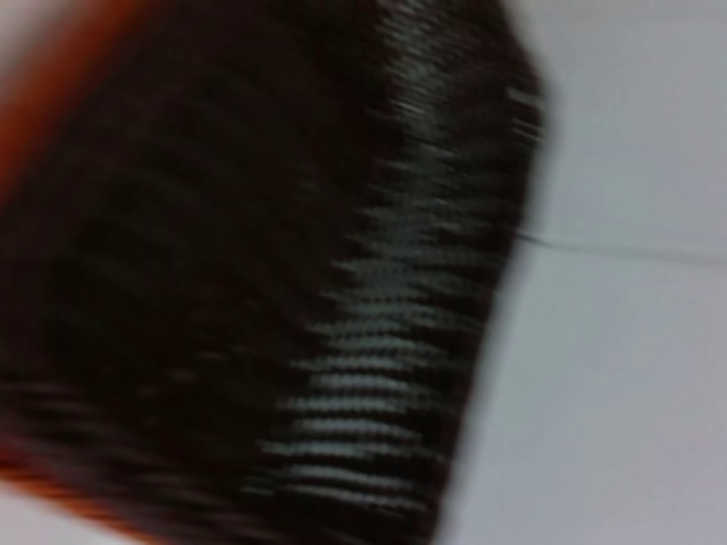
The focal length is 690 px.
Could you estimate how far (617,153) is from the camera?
432 millimetres

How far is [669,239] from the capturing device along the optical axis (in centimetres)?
41.9

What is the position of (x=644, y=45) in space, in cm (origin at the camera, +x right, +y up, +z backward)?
(16.6, 13.9, -42.3)

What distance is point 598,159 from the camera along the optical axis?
43.7 centimetres

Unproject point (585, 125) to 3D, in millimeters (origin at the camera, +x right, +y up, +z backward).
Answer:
(136, 95, -440)

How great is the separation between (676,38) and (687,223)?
111 millimetres

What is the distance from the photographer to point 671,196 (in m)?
0.42

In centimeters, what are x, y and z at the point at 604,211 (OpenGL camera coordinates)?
(14.7, 3.9, -43.6)

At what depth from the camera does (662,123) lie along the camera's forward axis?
1.387ft

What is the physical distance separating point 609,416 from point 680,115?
0.610ft

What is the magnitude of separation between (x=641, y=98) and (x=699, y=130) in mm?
39

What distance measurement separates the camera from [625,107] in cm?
43.0

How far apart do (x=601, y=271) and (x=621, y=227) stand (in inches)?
1.19

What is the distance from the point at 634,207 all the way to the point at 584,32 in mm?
114

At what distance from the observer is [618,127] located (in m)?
0.43

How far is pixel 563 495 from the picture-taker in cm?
40.3

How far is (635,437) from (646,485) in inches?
1.04

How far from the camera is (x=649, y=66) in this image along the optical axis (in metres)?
0.42
